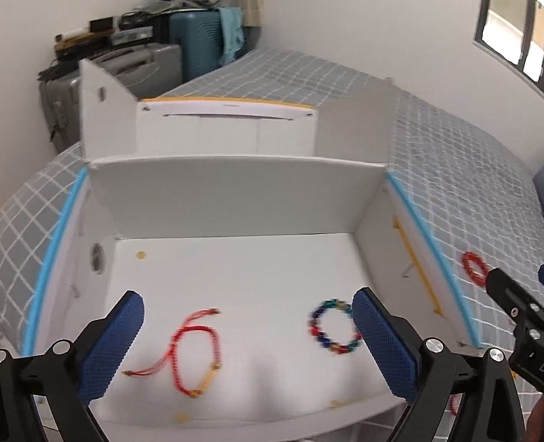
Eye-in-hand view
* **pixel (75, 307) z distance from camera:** 16.4 cm
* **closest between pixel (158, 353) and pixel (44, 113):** pixel (158, 353)
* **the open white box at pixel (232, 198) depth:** 27.7 cm
